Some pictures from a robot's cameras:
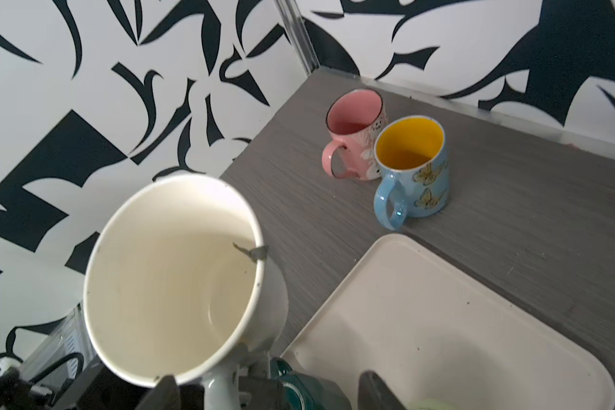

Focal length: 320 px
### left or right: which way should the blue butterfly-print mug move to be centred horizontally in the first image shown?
left

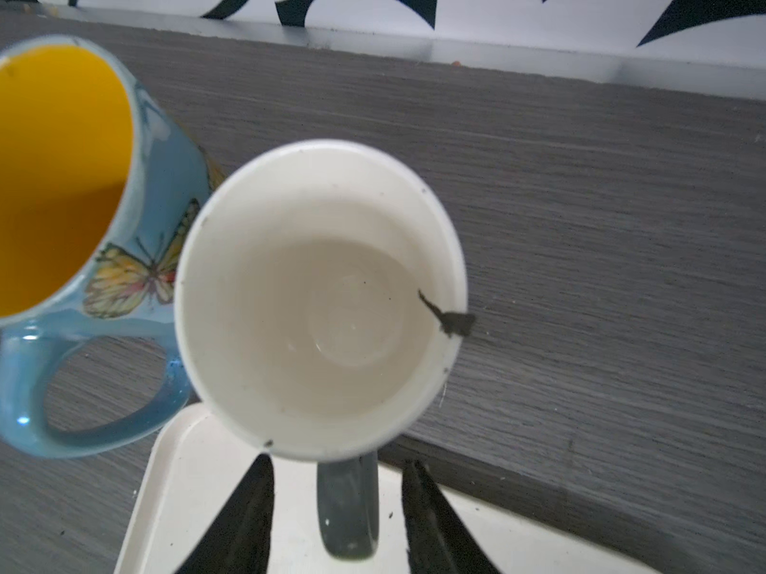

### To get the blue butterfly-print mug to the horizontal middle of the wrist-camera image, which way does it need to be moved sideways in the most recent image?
right

